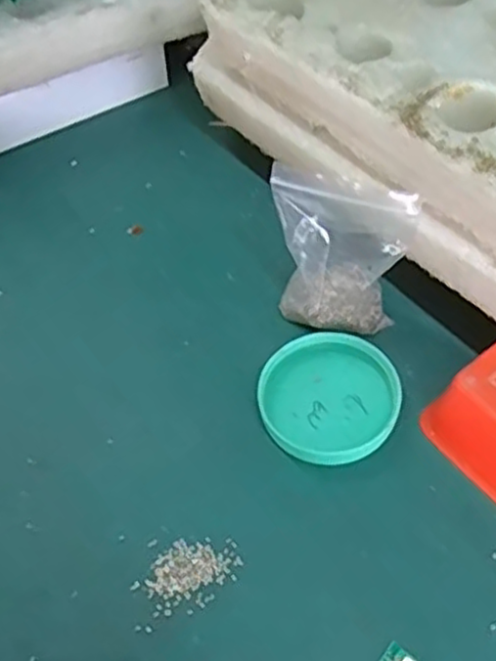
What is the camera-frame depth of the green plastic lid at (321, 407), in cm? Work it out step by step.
Edges: (256, 399), (402, 399)
Real span across the view ≈ 7.1 cm
Apparent span = 402 - 256 = 146 px
Focal length ≈ 710 px
Depth = focal length × real span / apparent span = 710 × 7.1 / 146 = 34.5 cm
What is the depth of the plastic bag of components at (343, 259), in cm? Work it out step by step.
Edges: (341, 179), (341, 331)
Real span across the view ≈ 7.4 cm
Apparent span = 331 - 179 = 152 px
Depth = focal length × real span / apparent span = 710 × 7.4 / 152 = 34.6 cm
